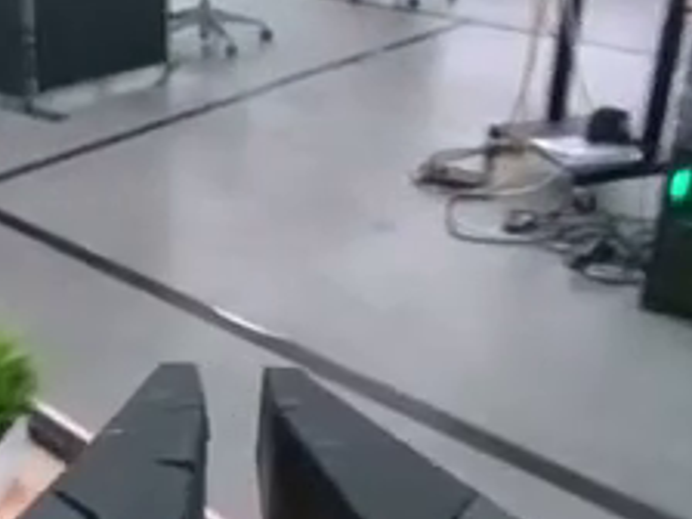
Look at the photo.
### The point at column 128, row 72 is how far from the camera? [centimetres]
around 505.5 centimetres

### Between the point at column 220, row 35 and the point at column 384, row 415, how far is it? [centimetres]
around 356.0 centimetres

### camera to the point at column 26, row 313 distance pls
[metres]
around 2.842 metres

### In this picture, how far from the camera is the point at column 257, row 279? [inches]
around 123.6 inches

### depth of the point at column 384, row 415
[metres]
around 2.547 metres

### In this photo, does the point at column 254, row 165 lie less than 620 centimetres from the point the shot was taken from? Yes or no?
yes

